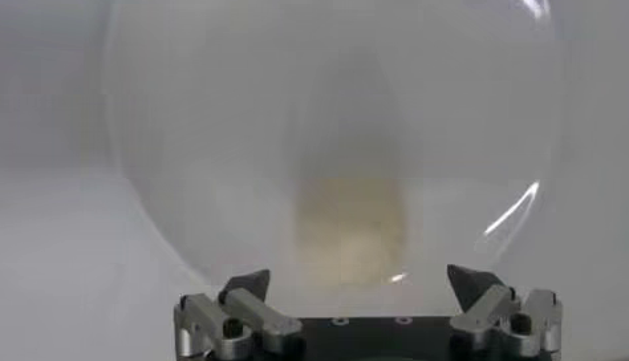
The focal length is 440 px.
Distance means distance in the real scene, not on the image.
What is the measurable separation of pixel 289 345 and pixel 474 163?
0.231 metres

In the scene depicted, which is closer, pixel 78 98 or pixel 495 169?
pixel 78 98

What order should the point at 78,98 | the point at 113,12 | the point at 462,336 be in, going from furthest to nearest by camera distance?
the point at 78,98, the point at 113,12, the point at 462,336

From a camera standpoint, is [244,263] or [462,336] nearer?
[462,336]

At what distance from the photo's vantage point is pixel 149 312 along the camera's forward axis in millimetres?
298

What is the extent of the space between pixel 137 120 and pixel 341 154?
13.2 centimetres

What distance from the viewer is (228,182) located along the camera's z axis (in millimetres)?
292

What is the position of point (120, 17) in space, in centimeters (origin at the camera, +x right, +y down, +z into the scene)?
(-11.0, -9.2, 25.2)

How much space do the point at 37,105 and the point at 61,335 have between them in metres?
0.145

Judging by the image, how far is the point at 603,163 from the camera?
364mm

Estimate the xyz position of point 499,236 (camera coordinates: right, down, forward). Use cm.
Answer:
(14.1, 4.3, 32.5)

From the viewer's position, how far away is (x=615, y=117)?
36.0 cm

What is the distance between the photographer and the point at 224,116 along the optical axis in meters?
0.287

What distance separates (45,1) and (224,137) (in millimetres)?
128

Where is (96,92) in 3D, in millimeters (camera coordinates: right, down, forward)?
(-134, -54, 275)

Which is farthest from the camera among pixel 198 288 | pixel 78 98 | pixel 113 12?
pixel 198 288

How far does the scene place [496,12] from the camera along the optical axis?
0.306 m

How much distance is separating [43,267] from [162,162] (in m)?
0.100

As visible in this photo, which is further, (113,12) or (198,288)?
(198,288)

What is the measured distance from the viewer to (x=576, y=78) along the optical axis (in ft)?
1.138

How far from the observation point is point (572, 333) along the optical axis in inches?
15.08

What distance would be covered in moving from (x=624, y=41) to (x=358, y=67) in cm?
24.1

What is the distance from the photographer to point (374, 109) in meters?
0.309
